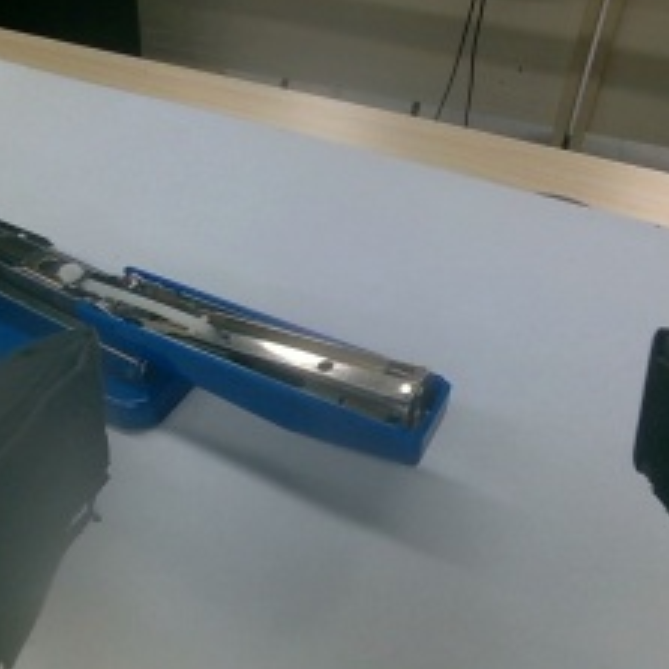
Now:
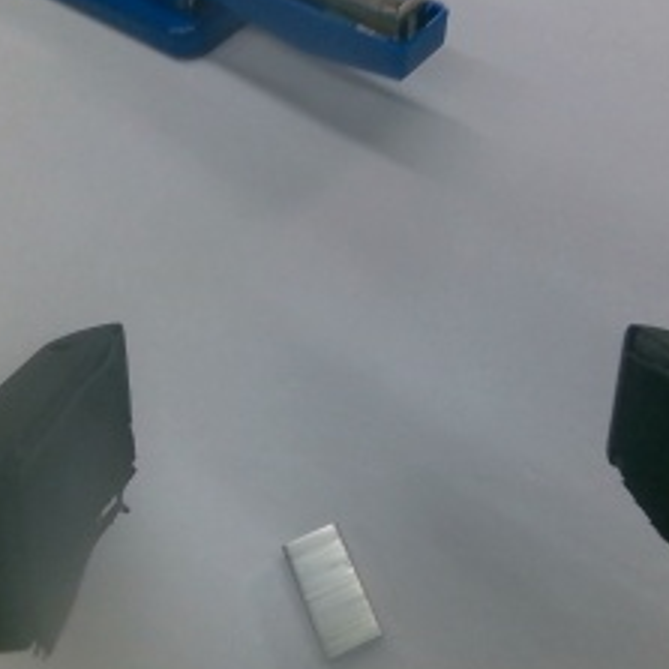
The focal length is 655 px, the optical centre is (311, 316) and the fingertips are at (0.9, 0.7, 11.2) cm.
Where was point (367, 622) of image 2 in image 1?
out of view
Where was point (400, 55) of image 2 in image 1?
[409, 442]
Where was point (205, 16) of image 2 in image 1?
[158, 385]
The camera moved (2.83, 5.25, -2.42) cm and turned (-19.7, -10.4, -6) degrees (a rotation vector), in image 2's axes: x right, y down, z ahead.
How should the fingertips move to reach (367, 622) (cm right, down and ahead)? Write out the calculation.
Same point in image 1: out of view, so can't triangulate
Depth: about 13.7 cm
Right of the camera = (x - centre x) * depth / focal length = (367 - 311) * 13.7 / 655 = 1.2 cm
Down from the camera = (y - centre y) * depth / focal length = (622 - 316) * 13.7 / 655 = 6.4 cm
Offset = (right, down, depth) - fingertips = (1.2, 6.4, 13.7) - (0.9, 0.7, 11.2) = (0.3, 5.7, 2.5) cm
Would closing now pinch that exact spot? no
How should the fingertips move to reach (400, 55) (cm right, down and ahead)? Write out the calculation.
Same point in image 1: (409, 442)
Lens distortion: small
Corrected for the turn = (409, 442) rotated by (19.7, 10.4, 6) degrees = (532, 231)
Parallax in y = 231 - 55 = 176 px
Pixels from centre = 231 - 316 = -85 px
Depth = (focal length * move down - pixels from centre * move ahead) / parallax = (655 * 5.25 - (-85) * (-2.42)) / 176 = (3438.75 - 205.7) / 176 = 3233.05 / 176 = 18.4 cm
Right of the camera = (x - centre x) * depth / focal length = (400 - 311) * 18.4 / 655 = 2.5 cm
Down from the camera = (y - centre y) * depth / focal length = (55 - 316) * 18.4 / 655 = -7.3 cm
Offset = (right, down, depth) - fingertips = (2.5, -7.3, 18.4) - (0.9, 0.7, 11.2) = (1.6, -8.0, 7.2) cm
Would closing now pinch that exact spot? no
